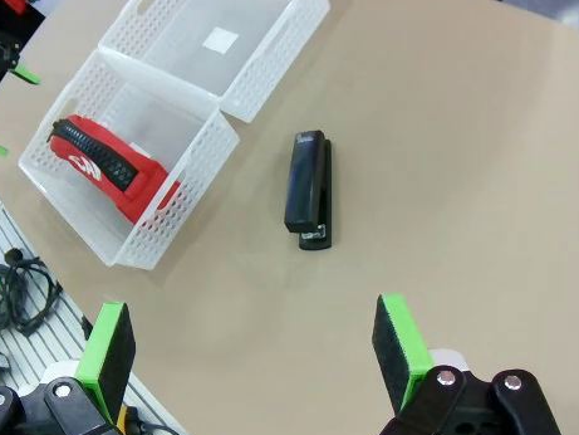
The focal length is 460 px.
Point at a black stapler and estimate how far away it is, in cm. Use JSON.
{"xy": [309, 205], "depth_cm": 41.2}
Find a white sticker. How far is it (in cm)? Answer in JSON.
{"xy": [219, 39], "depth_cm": 63.5}
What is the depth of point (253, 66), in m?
0.497
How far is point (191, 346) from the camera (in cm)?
47.0
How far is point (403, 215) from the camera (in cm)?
42.2
